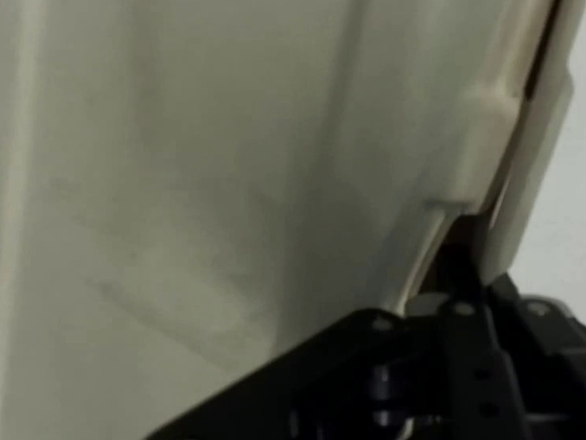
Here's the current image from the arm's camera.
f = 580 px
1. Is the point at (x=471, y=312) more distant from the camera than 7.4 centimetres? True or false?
true
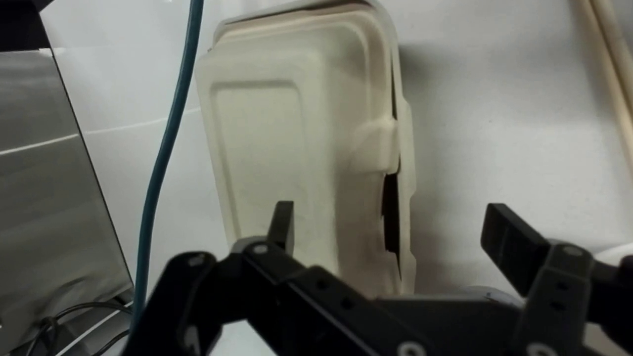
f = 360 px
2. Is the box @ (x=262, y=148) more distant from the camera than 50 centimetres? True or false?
false
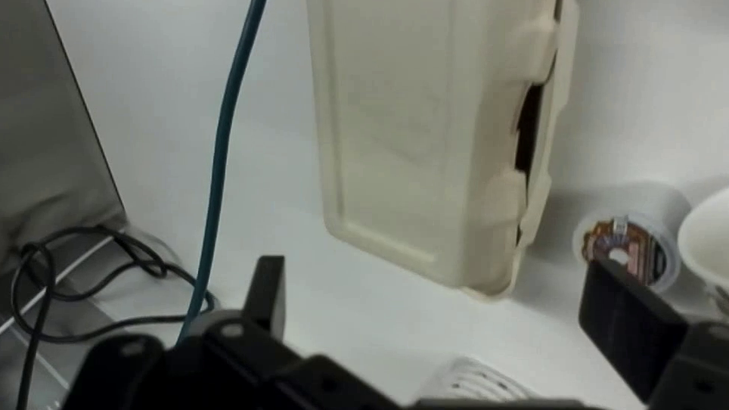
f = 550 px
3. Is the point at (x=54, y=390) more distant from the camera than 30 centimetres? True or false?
true
